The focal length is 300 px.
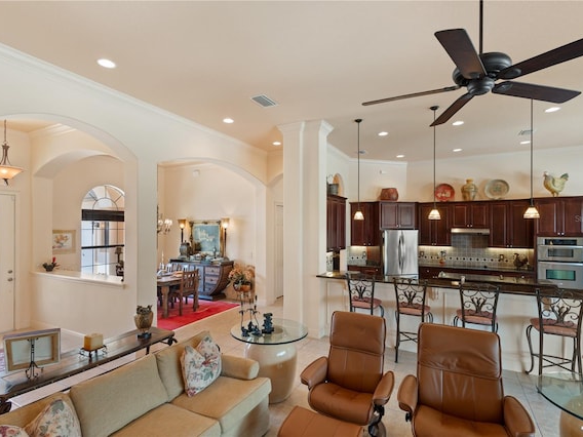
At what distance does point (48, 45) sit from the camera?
9.14 feet

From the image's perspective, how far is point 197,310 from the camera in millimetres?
6496

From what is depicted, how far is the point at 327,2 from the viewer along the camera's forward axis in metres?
2.26

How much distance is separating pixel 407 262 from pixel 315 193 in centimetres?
369

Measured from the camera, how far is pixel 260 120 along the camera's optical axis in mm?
4813

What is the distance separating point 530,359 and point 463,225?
3.91m

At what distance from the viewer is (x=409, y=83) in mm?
3583

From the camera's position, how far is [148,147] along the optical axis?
4274mm

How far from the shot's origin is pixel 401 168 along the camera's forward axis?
27.1 ft

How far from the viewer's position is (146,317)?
3.21 meters

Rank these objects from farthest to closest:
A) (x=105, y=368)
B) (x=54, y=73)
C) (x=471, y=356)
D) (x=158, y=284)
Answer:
(x=158, y=284)
(x=105, y=368)
(x=54, y=73)
(x=471, y=356)

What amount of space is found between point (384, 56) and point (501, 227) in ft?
18.9

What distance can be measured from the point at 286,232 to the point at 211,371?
2.77 meters

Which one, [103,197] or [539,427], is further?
[103,197]

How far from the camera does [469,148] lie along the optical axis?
672 cm

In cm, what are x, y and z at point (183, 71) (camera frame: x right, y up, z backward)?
(-118, 159, -327)

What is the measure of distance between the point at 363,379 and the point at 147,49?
3.62 meters

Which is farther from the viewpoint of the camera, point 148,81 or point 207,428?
point 148,81

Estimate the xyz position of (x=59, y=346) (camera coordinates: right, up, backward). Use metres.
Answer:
(-1.86, -1.03, -2.39)

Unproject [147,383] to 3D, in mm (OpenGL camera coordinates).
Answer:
(-1098, -1254, -2284)

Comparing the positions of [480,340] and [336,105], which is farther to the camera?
[336,105]

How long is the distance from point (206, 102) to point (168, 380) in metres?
3.33

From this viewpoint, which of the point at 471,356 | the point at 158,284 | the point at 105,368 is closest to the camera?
the point at 471,356
